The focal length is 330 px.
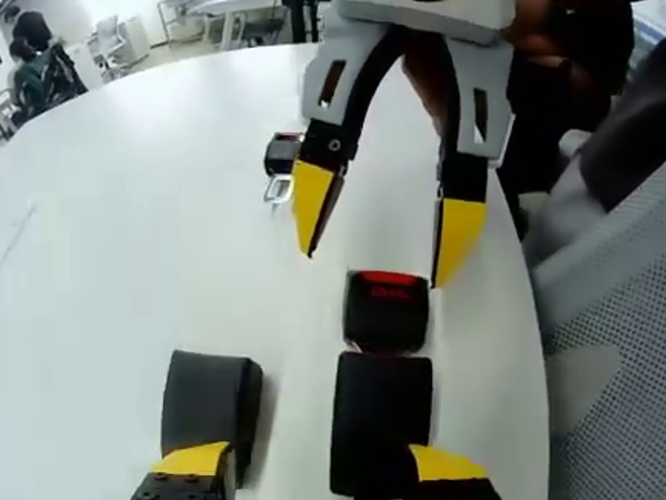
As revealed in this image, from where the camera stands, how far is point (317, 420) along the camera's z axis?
16.4 centimetres

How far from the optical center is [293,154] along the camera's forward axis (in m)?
0.269

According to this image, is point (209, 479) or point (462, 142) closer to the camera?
point (209, 479)

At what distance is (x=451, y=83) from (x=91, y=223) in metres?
0.334

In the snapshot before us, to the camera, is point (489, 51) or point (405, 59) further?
point (405, 59)

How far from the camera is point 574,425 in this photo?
0.158 m

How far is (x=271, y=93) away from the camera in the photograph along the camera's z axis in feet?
1.296

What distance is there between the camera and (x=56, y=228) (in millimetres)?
271

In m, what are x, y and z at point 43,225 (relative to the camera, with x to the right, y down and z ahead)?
(-0.346, -0.043, 0.279)

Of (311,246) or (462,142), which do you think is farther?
(311,246)

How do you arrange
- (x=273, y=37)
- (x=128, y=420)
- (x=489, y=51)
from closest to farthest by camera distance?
(x=489, y=51)
(x=128, y=420)
(x=273, y=37)

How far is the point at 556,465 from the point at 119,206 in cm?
44.7

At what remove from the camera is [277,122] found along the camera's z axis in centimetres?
34.5

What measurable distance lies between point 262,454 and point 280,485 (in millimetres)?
21

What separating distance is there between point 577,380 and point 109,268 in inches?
15.03

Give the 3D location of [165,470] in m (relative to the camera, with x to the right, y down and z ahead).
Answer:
(-0.047, 0.061, 0.067)

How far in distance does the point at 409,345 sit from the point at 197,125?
0.346 meters

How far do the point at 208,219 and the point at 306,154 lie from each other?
137mm

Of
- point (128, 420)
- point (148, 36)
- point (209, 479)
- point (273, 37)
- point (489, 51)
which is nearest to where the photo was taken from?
point (209, 479)

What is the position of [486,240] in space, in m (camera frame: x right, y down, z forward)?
(0.122, -0.010, 0.239)

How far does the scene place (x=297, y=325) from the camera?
0.657 feet

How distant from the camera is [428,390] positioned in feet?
0.475

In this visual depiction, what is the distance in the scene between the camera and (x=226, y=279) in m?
0.222
